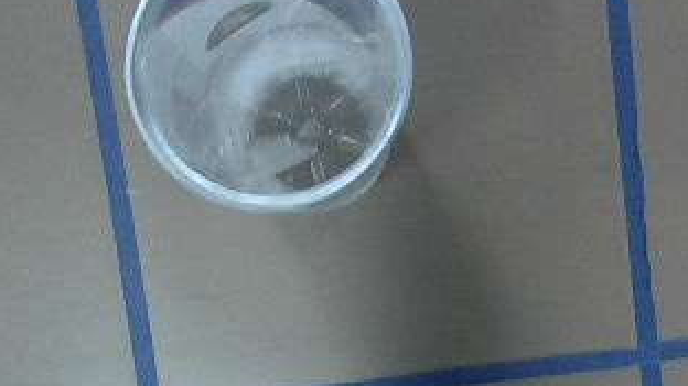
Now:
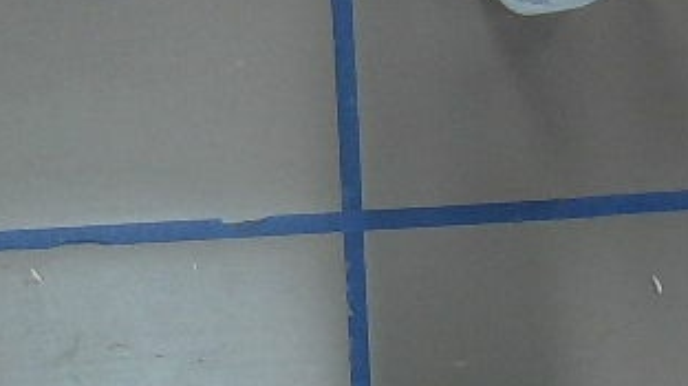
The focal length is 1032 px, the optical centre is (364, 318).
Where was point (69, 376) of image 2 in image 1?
out of view
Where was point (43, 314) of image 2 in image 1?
out of view
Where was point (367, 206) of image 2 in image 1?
out of view
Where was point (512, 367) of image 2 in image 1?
out of view
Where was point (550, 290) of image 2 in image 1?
out of view
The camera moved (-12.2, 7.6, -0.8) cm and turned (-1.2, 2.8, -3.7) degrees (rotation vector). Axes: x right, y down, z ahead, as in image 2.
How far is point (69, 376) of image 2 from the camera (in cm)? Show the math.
Same point in image 1: out of view, so can't triangulate
Depth by eye ≈ 50.2 cm
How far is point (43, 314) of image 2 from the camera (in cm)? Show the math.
Same point in image 1: out of view, so can't triangulate
Depth by eye ≈ 49.7 cm
